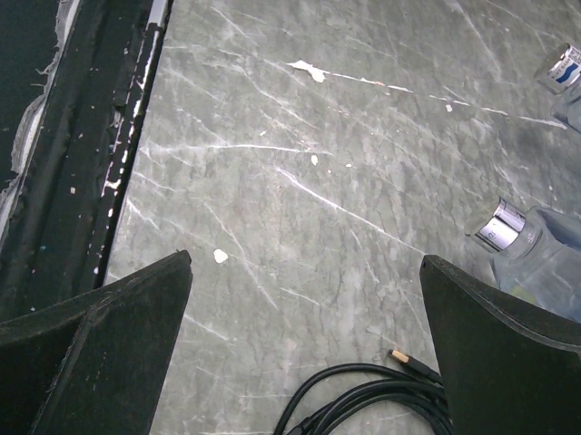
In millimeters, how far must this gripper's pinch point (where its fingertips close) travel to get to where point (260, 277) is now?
145

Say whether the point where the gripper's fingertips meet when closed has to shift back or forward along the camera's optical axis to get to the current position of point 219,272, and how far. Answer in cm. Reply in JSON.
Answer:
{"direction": "forward", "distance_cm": 13.6}

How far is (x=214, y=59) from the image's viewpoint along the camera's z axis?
0.328 metres

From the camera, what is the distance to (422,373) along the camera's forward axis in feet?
0.926

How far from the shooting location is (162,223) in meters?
0.288

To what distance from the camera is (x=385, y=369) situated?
0.281m

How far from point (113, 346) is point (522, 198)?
1.168ft

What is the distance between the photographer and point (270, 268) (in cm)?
29.2

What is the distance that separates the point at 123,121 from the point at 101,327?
24.3 centimetres

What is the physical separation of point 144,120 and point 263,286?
0.507 feet

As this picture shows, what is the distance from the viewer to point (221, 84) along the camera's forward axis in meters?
0.323

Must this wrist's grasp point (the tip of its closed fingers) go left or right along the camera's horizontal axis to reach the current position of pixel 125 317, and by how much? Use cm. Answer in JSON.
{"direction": "left", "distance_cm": 4.7}

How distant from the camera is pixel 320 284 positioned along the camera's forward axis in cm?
29.5

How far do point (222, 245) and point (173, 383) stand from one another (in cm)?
9.7

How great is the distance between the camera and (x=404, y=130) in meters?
0.340

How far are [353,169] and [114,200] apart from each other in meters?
0.182

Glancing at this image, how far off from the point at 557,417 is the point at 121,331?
96 millimetres

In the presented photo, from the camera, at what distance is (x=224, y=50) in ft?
1.087

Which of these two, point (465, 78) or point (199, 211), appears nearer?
point (199, 211)

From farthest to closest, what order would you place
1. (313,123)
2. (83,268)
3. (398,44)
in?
(398,44), (313,123), (83,268)

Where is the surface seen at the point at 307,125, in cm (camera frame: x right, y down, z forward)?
(1.4, -7.6, 32.6)

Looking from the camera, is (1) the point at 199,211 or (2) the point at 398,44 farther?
(2) the point at 398,44

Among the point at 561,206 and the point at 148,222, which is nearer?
the point at 148,222

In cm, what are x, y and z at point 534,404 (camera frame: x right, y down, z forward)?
(4.4, 3.4, 6.7)

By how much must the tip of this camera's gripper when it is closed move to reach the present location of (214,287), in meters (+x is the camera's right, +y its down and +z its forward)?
(-0.058, 0.032, 0.133)

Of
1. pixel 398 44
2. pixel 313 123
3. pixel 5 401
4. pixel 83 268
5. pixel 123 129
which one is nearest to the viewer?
pixel 5 401

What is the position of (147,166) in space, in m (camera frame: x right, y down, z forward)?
(-0.105, -0.038, 0.297)
